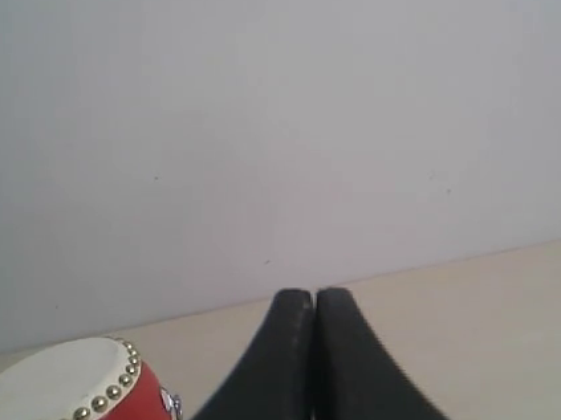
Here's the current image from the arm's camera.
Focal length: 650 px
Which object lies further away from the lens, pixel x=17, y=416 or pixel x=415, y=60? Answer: Pixel x=415, y=60
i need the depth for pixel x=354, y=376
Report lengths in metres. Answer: Approximately 0.087 metres
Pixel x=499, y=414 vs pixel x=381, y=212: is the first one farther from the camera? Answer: No
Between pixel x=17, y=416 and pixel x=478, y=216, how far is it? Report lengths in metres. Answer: Approximately 0.473 metres
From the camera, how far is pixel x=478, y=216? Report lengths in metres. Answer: Approximately 0.694 metres
